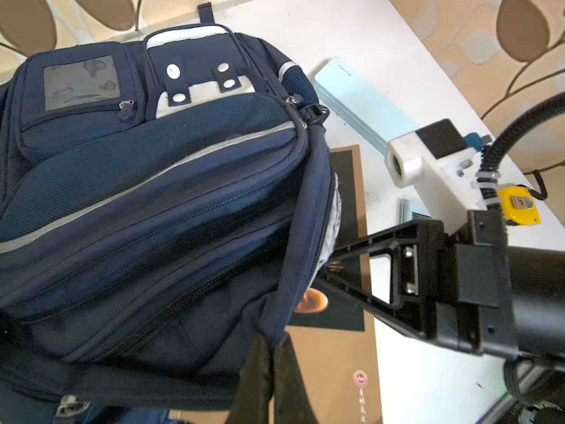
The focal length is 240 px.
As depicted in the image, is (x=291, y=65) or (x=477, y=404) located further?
(x=477, y=404)

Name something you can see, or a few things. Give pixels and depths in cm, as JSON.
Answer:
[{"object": "brown book", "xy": [334, 366], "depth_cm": 16.6}, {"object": "student bag", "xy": [140, 205], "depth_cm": 12.8}]

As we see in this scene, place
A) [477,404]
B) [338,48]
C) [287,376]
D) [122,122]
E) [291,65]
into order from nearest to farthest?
1. [287,376]
2. [122,122]
3. [291,65]
4. [477,404]
5. [338,48]

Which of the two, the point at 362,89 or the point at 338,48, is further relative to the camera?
the point at 338,48

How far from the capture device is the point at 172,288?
129mm

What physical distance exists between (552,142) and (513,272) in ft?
1.588

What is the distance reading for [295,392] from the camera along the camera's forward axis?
0.064 meters

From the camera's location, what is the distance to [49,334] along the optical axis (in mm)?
121

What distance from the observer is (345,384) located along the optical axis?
164mm

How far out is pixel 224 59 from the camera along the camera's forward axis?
21.6 centimetres

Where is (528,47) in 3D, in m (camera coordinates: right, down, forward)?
(0.398, -0.250, 0.399)

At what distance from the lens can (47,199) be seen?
0.442 ft

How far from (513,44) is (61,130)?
641 mm

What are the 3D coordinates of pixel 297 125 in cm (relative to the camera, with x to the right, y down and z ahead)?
(0.9, -5.3, 15.7)

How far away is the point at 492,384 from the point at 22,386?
479 millimetres

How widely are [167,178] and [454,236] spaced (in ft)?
0.565

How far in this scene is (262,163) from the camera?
5.43 inches

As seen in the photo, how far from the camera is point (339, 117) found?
1.303ft
